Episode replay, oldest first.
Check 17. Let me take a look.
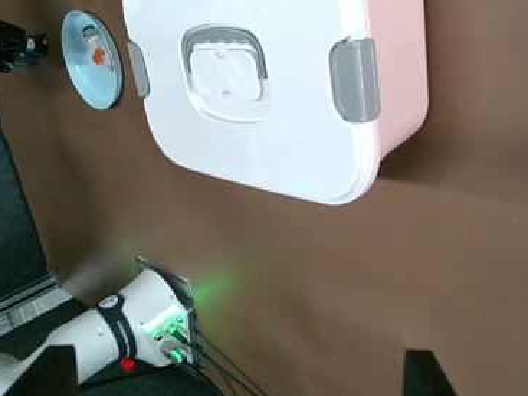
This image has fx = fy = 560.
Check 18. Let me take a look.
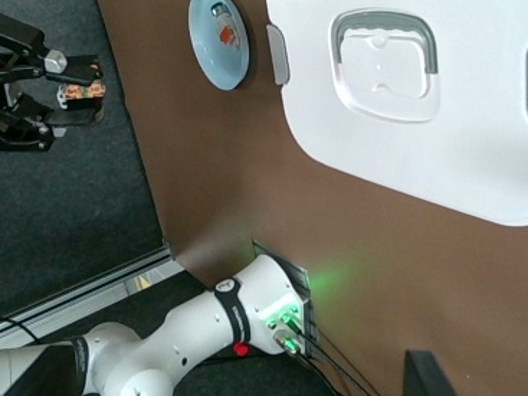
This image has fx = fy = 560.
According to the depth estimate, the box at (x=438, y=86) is 42.5 cm from the camera.
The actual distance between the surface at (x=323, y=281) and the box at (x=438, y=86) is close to 63.2 cm.
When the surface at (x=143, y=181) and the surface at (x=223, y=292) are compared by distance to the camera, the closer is the surface at (x=223, y=292).
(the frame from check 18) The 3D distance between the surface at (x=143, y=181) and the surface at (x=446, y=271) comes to 119.1 cm.
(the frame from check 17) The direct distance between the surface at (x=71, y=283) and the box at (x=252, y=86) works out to 128.0 cm.
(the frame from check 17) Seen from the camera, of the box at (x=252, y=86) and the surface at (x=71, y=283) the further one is the surface at (x=71, y=283).
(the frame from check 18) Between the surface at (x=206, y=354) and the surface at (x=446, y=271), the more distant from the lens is the surface at (x=206, y=354).
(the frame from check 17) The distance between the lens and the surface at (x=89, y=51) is 100.2 cm.
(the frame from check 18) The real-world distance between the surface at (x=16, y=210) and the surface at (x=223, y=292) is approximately 79.5 cm.
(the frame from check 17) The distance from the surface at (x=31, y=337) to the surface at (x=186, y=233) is 83.8 cm.
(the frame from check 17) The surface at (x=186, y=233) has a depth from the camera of 103.4 cm.
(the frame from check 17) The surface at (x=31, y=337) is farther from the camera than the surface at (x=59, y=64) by 45.7 cm.
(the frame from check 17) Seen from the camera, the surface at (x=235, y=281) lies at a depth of 97.3 cm.
